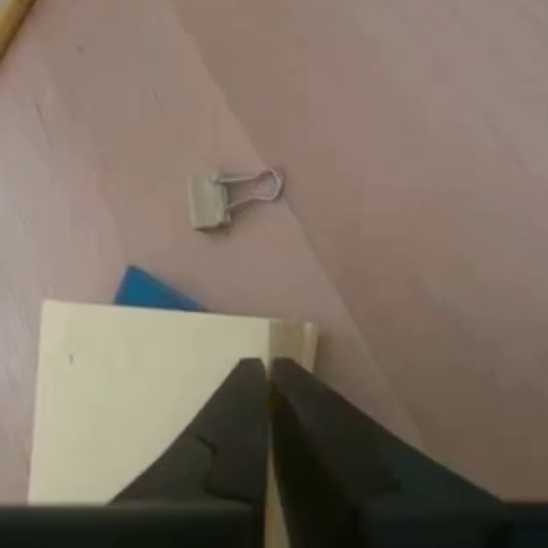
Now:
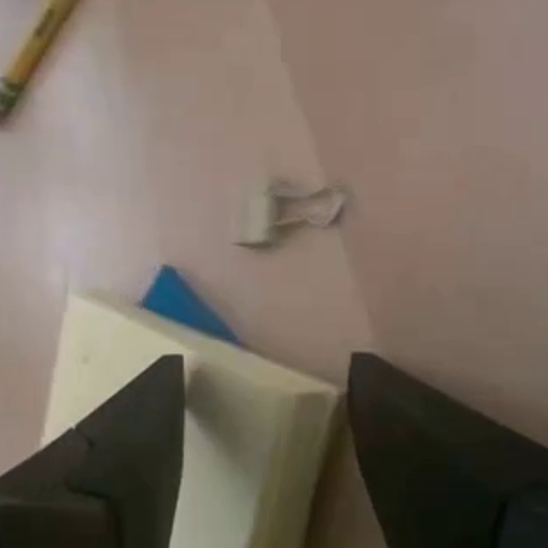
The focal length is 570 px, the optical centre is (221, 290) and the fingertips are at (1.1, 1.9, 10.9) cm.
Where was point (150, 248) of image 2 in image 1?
[111, 255]
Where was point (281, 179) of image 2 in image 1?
[227, 168]
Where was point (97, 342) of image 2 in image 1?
[82, 337]
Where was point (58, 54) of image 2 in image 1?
out of view
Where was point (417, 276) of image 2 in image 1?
[356, 224]
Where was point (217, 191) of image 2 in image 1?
[169, 192]
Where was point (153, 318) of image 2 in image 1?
[131, 308]
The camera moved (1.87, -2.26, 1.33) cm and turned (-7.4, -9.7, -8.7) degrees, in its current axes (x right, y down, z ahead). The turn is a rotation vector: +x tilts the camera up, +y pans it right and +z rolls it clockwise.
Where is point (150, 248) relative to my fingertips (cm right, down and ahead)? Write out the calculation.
Match in image 1: (111, 255)
Lens distortion: small
Without the rotation = (111, 255) rotated by (7.4, 9.7, 8.7) degrees = (220, 172)
Shift in y = 172 - 248 = -76 px
Pixels from centre = 172 - 290 = -118 px
Depth = (focal length * move down - pixels from centre * move ahead) / shift = (570 * (-2.26) - (-118) * 1.33) / (-76) = (-1288.2 - (-156.94)) / (-76) = -1131.26 / (-76) = 14.9 cm
Right of the camera = (x - centre x) * depth / focal length = (150 - 221) * 14.9 / 570 = -1.9 cm
Down from the camera = (y - centre y) * depth / focal length = (248 - 290) * 14.9 / 570 = -1.1 cm
Offset = (right, down, depth) - fingertips = (-1.9, -1.1, 14.9) - (1.1, 1.9, 10.9) = (-3.0, -3.0, 4.0) cm
Between the fingers? no
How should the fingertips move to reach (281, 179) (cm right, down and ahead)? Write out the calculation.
Match in image 1: (227, 168)
Lens distortion: small
Without the rotation = (227, 168) rotated by (7.4, 9.7, 8.7) degrees = (352, 95)
Shift in y = 95 - 179 = -84 px
Pixels from centre = 95 - 290 = -195 px
Depth = (focal length * move down - pixels from centre * move ahead) / shift = (570 * (-2.26) - (-195) * 1.33) / (-84) = (-1288.2 - (-259.35)) / (-84) = -1028.85 / (-84) = 12.2 cm
Right of the camera = (x - centre x) * depth / focal length = (281 - 221) * 12.2 / 570 = 1.3 cm
Down from the camera = (y - centre y) * depth / focal length = (179 - 290) * 12.2 / 570 = -2.4 cm
Offset = (right, down, depth) - fingertips = (1.3, -2.4, 12.2) - (1.1, 1.9, 10.9) = (0.2, -4.3, 1.3) cm
Between the fingers? no
